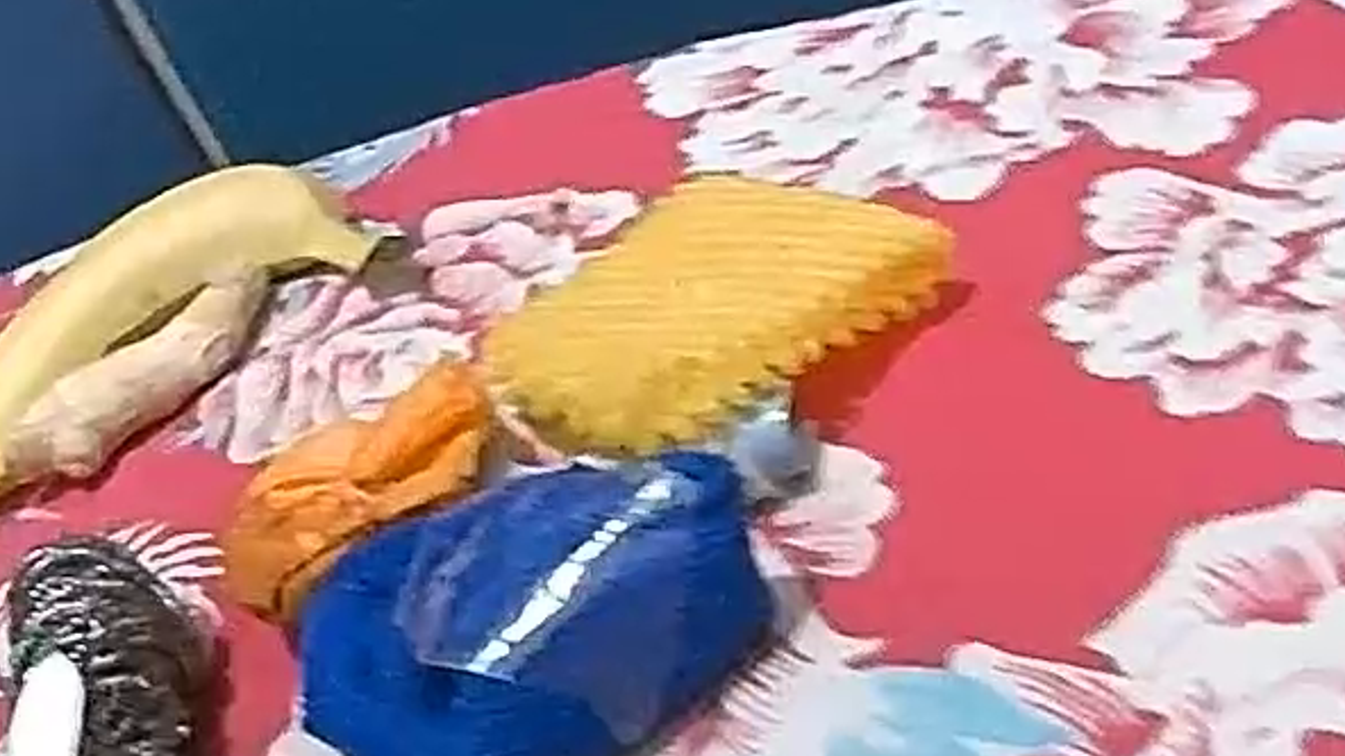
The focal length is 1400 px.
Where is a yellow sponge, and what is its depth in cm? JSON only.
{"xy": [732, 284], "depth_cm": 27.3}
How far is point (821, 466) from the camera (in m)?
0.27
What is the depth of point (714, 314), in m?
0.26
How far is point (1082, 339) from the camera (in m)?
0.27
